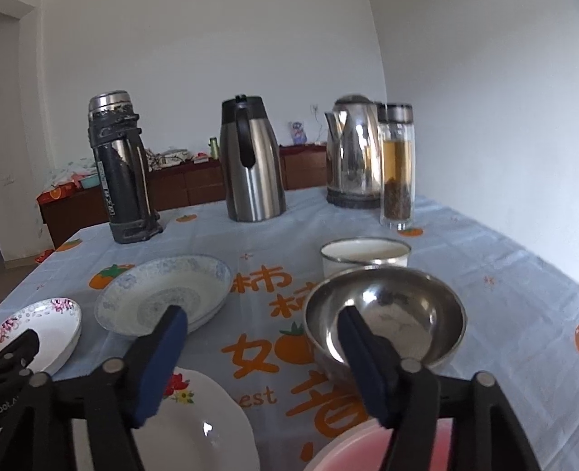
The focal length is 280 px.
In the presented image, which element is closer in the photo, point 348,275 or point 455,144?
point 348,275

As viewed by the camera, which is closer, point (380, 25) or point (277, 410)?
point (277, 410)

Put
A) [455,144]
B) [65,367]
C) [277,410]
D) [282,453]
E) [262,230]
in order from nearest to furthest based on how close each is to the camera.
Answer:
[282,453] < [277,410] < [65,367] < [262,230] < [455,144]

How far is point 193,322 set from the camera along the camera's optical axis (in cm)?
24.3

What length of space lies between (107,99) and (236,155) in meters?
0.30

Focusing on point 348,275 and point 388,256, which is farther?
point 388,256

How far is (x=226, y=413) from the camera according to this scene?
0.15 meters

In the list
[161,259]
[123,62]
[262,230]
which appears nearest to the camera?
[161,259]

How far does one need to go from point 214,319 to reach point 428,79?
237.3cm

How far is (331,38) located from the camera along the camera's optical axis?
221.1cm

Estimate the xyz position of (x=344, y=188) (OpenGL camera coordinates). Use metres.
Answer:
(0.123, 0.103, -0.604)

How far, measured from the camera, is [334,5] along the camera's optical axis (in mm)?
2071

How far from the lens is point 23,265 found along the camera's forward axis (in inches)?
92.30

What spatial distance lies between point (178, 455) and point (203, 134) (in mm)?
2586

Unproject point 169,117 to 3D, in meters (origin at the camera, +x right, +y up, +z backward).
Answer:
(-1.092, 1.116, -2.251)

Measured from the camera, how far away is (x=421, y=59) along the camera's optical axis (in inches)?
69.72

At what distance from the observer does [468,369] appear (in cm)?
18.4

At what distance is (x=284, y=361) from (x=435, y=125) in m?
2.28

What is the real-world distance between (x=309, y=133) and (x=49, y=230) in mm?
2821

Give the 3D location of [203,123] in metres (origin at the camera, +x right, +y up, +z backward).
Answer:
(-0.773, 1.037, -2.335)

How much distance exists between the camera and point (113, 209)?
50.0cm

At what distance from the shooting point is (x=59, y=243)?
2068 millimetres

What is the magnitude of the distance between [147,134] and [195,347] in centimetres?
260.4
